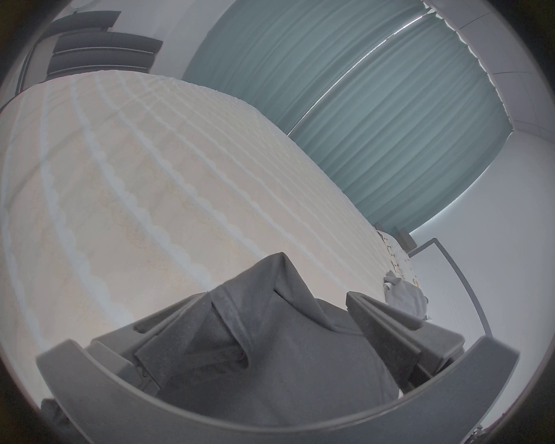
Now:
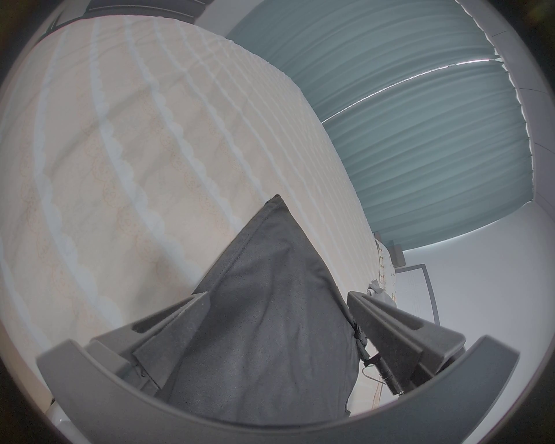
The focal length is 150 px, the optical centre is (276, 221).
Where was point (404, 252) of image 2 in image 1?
[411, 234]
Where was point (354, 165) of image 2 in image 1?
[333, 164]
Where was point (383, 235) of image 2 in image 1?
[384, 224]
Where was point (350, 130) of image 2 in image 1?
[317, 132]
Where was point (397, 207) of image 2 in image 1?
[388, 191]
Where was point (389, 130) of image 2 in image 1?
[355, 120]
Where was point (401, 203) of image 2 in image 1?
[391, 186]
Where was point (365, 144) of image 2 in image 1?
[336, 141]
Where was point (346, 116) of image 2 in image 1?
[309, 120]
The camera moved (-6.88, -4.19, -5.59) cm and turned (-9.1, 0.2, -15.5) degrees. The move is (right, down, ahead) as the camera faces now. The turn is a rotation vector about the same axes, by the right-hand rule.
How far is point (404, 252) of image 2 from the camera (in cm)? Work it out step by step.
In image 1: (411, 234)
Lens distortion: too large to triangulate
Depth by eye ≈ 143.7 cm
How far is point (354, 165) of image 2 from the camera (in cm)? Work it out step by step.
In image 1: (333, 164)
Lens distortion: too large to triangulate
Depth by eye ≈ 132.5 cm
